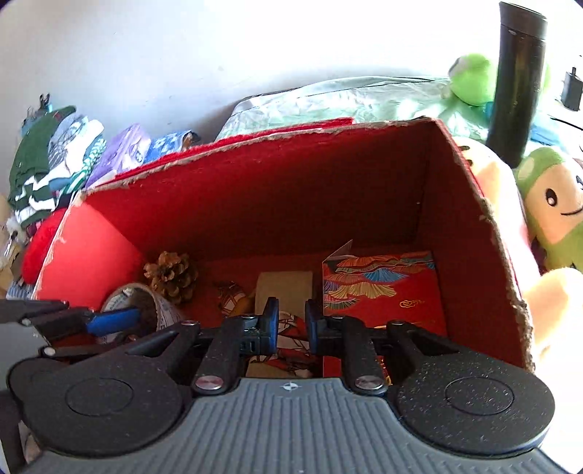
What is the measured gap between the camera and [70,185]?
44.0cm

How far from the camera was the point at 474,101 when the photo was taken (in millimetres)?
312

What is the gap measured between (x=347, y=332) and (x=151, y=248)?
0.250 meters

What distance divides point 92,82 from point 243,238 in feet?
2.133

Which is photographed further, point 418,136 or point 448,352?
point 418,136

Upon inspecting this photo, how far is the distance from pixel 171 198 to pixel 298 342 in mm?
144

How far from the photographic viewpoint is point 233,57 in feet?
1.460

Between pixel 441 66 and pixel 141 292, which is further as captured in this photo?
pixel 441 66

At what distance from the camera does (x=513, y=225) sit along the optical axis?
124 mm

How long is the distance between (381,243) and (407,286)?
2.81 inches

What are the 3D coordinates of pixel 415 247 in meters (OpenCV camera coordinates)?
(0.110, 0.009, 0.223)

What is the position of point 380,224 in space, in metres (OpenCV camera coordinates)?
(0.072, -0.011, 0.213)

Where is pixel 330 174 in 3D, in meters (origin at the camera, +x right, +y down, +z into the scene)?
(0.026, -0.041, 0.175)

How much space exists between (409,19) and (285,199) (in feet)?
1.427

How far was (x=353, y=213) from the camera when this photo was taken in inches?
8.08

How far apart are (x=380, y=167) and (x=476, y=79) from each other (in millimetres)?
286

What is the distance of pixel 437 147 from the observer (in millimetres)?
135

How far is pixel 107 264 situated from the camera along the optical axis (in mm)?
223

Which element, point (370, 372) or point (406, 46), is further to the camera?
point (406, 46)

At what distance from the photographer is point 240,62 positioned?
453 millimetres

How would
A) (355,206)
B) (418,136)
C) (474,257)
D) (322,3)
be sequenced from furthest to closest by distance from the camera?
1. (322,3)
2. (355,206)
3. (418,136)
4. (474,257)

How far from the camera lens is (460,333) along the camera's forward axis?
4.81 inches

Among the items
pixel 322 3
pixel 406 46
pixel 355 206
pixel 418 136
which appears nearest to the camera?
pixel 418 136
